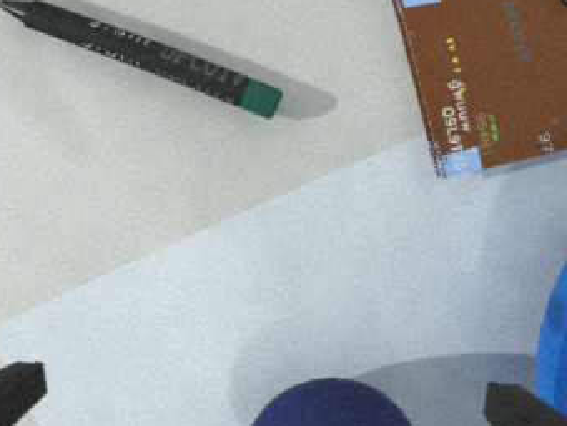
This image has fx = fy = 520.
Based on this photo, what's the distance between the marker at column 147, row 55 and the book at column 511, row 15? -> 5.4 inches.
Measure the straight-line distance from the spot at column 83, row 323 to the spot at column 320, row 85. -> 5.5 inches.
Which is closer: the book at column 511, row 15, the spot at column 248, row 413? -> The book at column 511, row 15.
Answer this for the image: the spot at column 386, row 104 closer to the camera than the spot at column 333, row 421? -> No.
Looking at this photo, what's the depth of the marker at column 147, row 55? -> 7.2 inches.
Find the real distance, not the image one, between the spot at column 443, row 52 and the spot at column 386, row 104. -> 1.2 inches.
